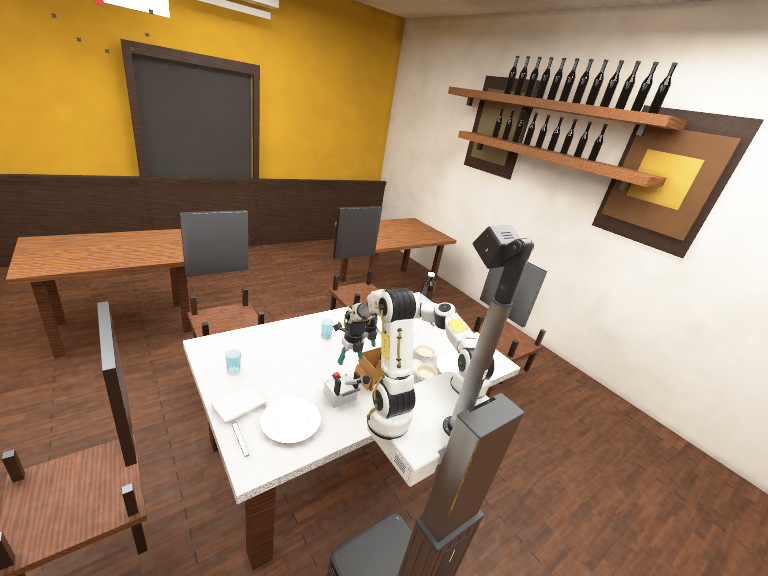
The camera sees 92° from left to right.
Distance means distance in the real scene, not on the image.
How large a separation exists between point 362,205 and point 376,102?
1456 millimetres

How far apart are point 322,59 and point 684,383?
506.3cm

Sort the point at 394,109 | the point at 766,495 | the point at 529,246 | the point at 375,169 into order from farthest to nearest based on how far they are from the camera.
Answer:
the point at 375,169
the point at 394,109
the point at 766,495
the point at 529,246

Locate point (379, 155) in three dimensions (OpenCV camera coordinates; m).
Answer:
(-0.069, -2.032, 5.684)

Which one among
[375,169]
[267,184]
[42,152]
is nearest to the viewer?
[42,152]

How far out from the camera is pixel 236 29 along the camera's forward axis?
12.962 ft

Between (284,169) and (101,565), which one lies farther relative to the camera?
(284,169)

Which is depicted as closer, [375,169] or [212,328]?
[212,328]

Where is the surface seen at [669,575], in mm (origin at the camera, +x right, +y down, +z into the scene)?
(1597, 1608, 2073)

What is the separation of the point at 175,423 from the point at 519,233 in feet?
11.730

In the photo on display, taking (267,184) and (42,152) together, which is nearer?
(42,152)

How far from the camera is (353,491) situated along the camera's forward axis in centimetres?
220.6

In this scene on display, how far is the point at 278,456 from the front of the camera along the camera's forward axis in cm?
149.7

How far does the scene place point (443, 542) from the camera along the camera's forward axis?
1.156 meters

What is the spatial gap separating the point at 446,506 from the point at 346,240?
2384mm

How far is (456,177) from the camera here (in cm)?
462.6

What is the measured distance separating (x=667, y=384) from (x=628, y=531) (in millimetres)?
1395

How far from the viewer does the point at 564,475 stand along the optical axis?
2553 millimetres

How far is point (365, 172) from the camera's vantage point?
18.646 ft

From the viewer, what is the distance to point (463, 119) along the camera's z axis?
4405 millimetres

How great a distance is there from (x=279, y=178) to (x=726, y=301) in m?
4.777

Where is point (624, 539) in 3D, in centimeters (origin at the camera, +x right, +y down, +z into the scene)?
(143.8, 150.4, 221.6)

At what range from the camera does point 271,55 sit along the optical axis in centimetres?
424.7
